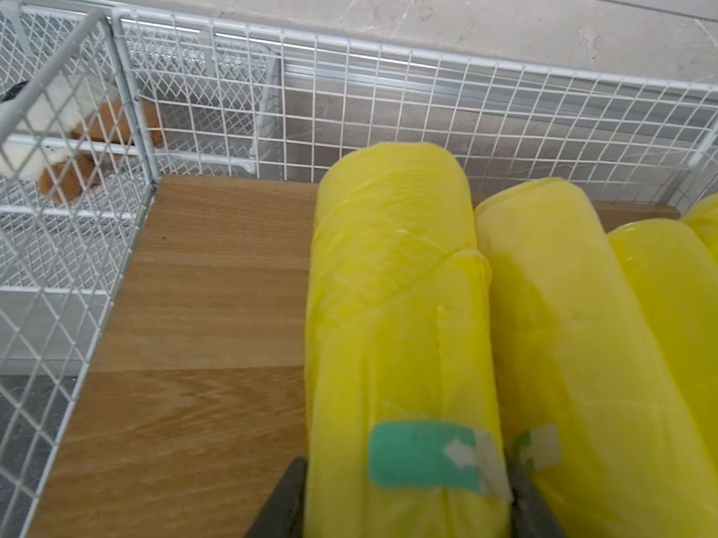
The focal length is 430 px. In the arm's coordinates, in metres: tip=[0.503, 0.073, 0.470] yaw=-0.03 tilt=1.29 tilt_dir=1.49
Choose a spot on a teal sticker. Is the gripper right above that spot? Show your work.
Teal sticker: at (417, 452)
Spot straight below the gripper: (416, 478)
Error right in the image ≈ -0.005 m
Error up in the image ≈ -0.006 m (as if seen from straight overhead; perspective puts the point's pixel above the landing spot)
Image right, in the arm's axes = (cos(yaw), sin(yaw)) = (cos(-0.03), sin(-0.03)) = (1.000, -0.030)
Image up, in the arm's axes = (-sin(yaw), cos(yaw)) = (0.030, 1.000)
Move = error right × image right + error up × image up = -0.005 × (1.000, -0.030) + (-0.006) × (0.030, 1.000) = (-0.005, -0.006) m
Goal = tip + move = (0.503, 0.073) + (-0.005, -0.006) = (0.498, 0.067) m
Distance to move = √((-0.005)² + (-0.006)²) = 0.008 m
Lined up (within 0.02 m)? 0.008 < 0.02, so yes
